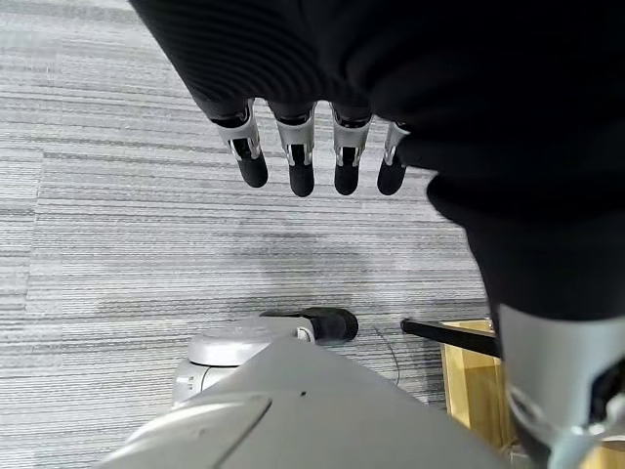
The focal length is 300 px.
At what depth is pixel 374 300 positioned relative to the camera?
1.890 feet

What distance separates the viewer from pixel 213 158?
577 mm

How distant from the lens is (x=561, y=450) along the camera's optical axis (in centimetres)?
8.1

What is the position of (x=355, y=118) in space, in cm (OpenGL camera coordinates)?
(1.7, 6.3, -14.4)

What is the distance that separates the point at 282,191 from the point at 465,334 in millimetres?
394

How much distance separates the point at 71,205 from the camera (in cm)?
52.2

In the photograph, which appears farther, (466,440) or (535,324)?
(466,440)

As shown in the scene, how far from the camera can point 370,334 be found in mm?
562

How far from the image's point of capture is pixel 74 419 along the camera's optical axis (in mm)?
476

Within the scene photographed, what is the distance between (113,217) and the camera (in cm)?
53.1

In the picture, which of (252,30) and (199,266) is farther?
(199,266)

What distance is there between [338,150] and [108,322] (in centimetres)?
51.7

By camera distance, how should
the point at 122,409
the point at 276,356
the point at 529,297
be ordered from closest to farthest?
the point at 529,297
the point at 276,356
the point at 122,409

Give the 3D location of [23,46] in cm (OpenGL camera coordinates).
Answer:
(-53.5, 37.3, -54.2)

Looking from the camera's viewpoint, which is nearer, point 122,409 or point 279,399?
point 279,399

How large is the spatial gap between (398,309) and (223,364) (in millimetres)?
390

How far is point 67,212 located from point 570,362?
66.7 cm

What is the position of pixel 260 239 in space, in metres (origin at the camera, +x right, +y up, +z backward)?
(-0.109, 0.023, -0.565)

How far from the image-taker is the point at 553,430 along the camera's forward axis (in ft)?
0.256

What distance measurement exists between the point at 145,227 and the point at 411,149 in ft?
1.880

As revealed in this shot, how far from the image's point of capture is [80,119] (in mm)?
544

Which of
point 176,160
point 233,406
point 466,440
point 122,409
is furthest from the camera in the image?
point 176,160

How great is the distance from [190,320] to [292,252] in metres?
0.211
